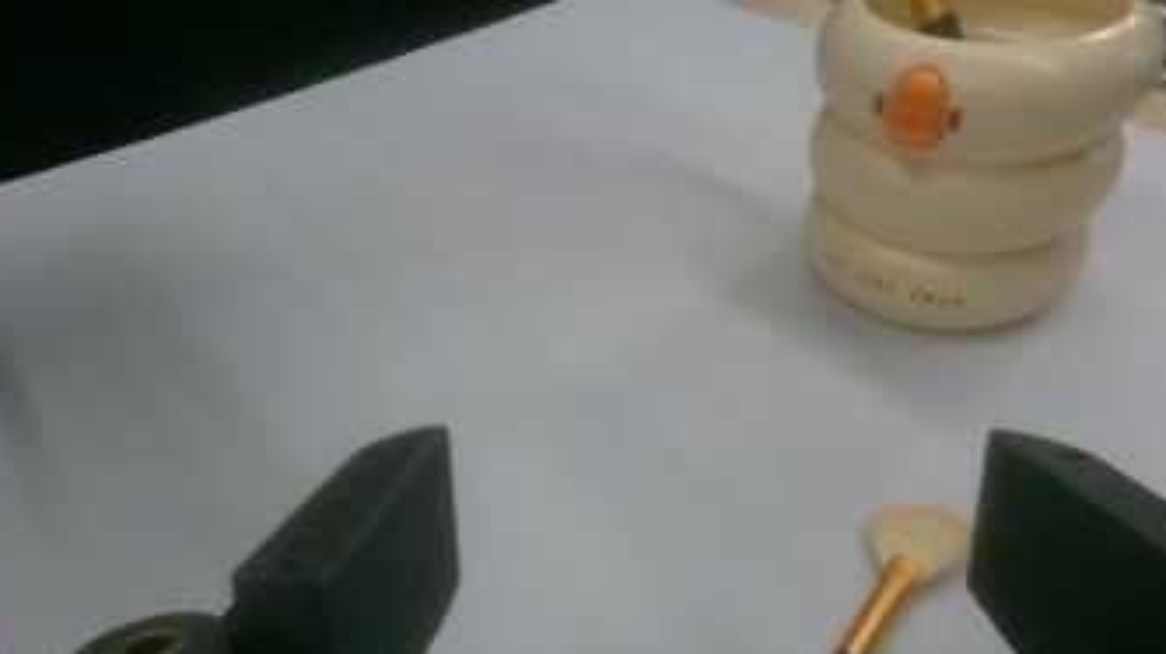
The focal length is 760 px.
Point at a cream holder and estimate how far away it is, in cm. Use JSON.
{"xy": [968, 138], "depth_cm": 21.6}
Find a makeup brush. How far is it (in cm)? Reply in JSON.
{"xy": [915, 533], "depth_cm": 21.0}
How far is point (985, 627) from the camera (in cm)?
19.5
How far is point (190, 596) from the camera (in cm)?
22.0
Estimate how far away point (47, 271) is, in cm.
34.7
